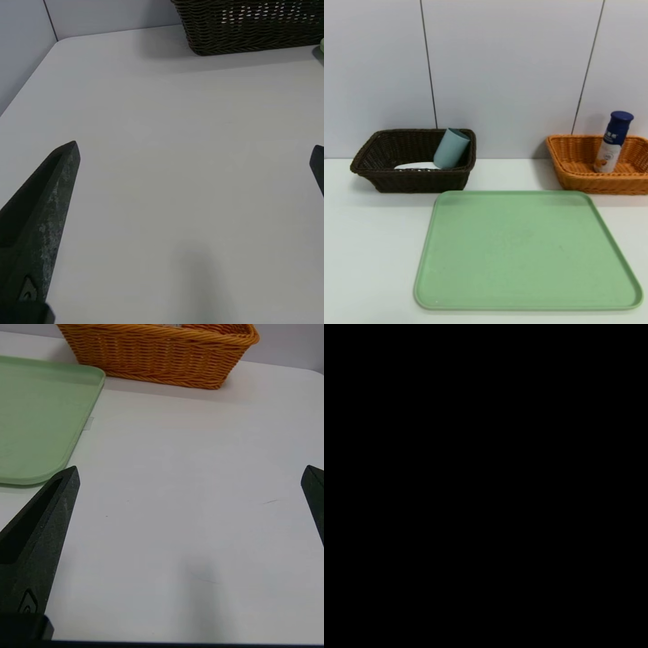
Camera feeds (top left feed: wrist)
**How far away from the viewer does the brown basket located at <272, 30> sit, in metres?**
Somewhere near 0.424 m.

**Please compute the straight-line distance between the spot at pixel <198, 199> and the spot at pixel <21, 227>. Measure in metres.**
Close to 0.180 m.

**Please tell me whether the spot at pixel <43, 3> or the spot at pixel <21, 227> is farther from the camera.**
The spot at pixel <43, 3> sits farther back.

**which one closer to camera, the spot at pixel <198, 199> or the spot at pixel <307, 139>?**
Should be the spot at pixel <198, 199>.

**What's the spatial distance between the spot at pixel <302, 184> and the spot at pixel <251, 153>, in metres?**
My estimate is 0.054 m.

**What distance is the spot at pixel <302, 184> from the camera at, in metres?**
The depth is 0.246 m.

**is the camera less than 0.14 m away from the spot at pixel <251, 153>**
No

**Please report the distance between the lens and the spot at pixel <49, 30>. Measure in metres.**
0.587 m.

